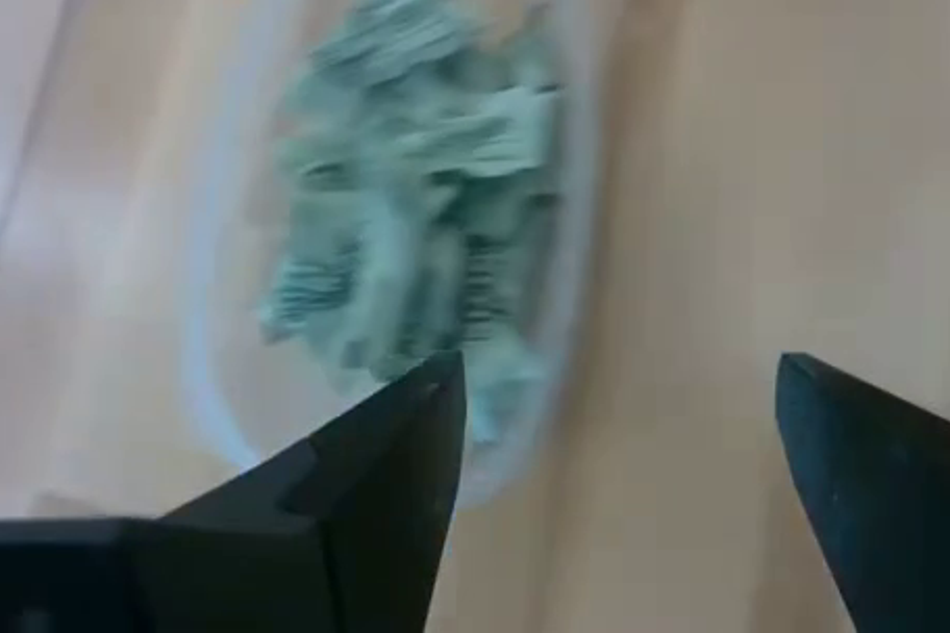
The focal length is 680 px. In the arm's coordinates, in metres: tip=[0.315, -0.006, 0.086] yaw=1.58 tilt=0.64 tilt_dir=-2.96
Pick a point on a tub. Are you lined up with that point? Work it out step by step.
Tub: pixel (407, 228)
Spot straight below the gripper: (636, 412)
Gap right in the picture ≈ -0.052 m
Gap up in the picture ≈ 0.040 m
Picture right, in the arm's axes = (cos(yaw), sin(yaw)) = (cos(1.58), sin(1.58)) = (-0.009, 1.000)
Picture up, in the arm's axes = (-sin(yaw), cos(yaw)) = (-1.000, -0.009)
Move = gap right × picture right + gap up × picture up = -0.052 × (-0.009, 1.000) + 0.040 × (-1.000, -0.009) = (-0.040, -0.052) m
Target = tip + move = (0.315, -0.006) + (-0.040, -0.052) = (0.275, -0.058) m
Distance to move = √((-0.040)² + (-0.052)²) = 0.066 m
Lined up (within 0.02 m)? 0.066 ≥ 0.02, so no
